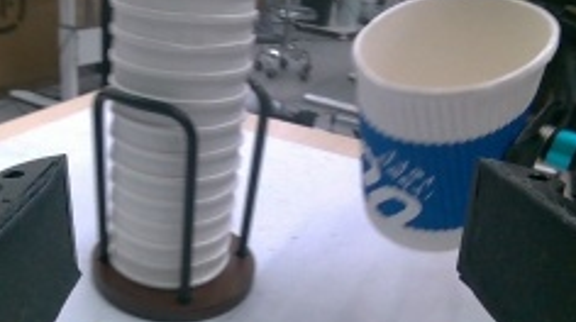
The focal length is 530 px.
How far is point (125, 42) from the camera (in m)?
0.27
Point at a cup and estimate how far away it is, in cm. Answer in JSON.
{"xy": [455, 50], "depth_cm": 23.9}
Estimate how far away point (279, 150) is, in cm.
57.0
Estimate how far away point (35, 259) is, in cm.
8.4
